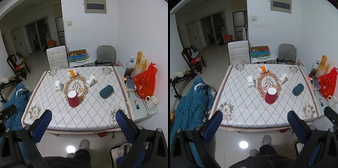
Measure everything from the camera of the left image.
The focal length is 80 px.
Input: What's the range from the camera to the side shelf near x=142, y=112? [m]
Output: 0.470 meters.
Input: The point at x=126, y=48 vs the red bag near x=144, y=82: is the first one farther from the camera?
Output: Yes.
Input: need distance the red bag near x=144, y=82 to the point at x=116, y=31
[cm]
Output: 111.5 centimeters.
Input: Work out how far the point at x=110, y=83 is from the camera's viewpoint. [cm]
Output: 70.4 centimeters.
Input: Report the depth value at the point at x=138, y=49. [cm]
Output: 70.1 centimeters.
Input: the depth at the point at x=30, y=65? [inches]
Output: 104.8 inches.
